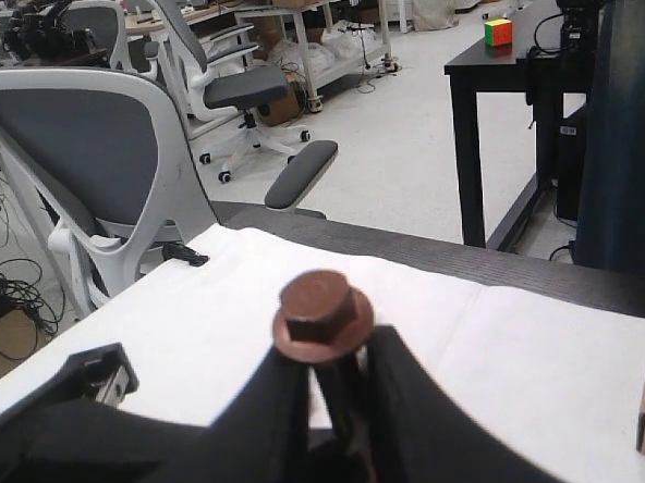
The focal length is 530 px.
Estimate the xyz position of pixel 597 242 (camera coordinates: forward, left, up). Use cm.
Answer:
(118.0, -60.9, -0.1)

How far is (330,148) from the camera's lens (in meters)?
1.184

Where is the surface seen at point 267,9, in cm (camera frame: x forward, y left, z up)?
(324.0, 33.8, 142.8)

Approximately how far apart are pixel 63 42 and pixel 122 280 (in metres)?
1.149

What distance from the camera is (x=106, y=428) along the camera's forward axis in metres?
0.137

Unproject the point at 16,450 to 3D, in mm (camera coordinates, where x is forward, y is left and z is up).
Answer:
(134, 74, -51)

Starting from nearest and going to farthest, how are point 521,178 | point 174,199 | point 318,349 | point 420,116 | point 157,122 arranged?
point 318,349
point 157,122
point 174,199
point 521,178
point 420,116

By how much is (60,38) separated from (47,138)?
994 millimetres

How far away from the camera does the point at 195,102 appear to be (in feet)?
8.650

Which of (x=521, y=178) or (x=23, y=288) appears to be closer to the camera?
(x=23, y=288)

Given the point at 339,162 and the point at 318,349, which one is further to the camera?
the point at 339,162

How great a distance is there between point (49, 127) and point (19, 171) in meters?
0.733

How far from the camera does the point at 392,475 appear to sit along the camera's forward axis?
8.6 centimetres

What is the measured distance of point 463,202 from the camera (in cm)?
152.7

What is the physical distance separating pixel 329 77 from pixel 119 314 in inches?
123.10

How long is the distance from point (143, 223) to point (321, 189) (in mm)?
1512

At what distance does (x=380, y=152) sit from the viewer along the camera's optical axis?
272.3 cm

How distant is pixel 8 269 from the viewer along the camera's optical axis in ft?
7.719

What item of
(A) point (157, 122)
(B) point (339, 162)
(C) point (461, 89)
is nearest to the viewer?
(A) point (157, 122)

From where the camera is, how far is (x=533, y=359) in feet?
1.539

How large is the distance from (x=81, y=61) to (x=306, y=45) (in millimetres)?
1746

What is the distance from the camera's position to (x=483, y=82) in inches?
51.18

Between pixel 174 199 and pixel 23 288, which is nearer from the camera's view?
pixel 174 199
